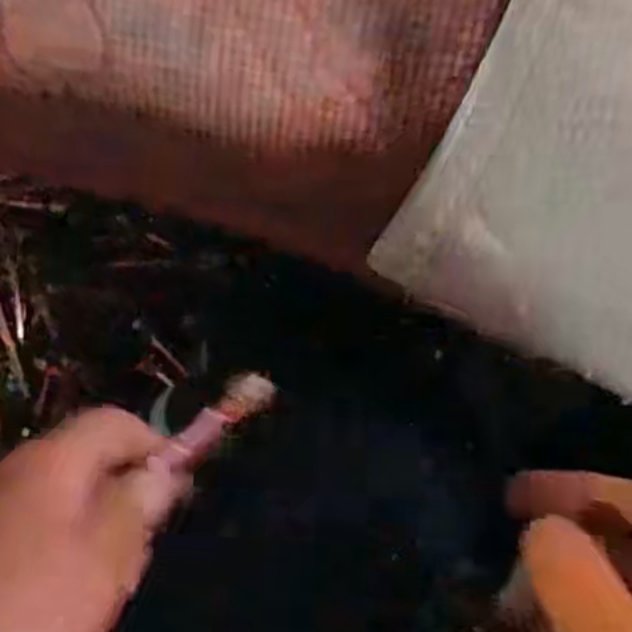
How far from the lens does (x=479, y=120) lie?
0.290m

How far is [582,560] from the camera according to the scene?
0.902 ft

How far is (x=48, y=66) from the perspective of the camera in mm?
303

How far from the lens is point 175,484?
1.018ft

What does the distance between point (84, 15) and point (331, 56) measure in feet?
0.265

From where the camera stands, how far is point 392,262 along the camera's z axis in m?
0.308

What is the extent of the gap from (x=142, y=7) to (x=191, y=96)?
0.033 metres

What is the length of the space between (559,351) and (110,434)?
5.73 inches

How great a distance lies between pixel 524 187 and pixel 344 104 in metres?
0.061

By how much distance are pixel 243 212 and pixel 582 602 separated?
174mm

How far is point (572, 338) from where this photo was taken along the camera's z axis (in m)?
0.305

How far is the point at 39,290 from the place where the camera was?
0.687 meters

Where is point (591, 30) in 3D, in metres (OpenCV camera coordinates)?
(0.078, -0.084, 0.290)

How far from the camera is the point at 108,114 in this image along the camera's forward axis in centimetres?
31.7

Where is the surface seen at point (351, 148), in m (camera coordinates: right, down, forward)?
(0.010, -0.055, 0.310)

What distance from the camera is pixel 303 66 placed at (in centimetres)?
29.5

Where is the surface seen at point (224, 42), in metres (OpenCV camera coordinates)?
(-0.030, -0.087, 0.292)
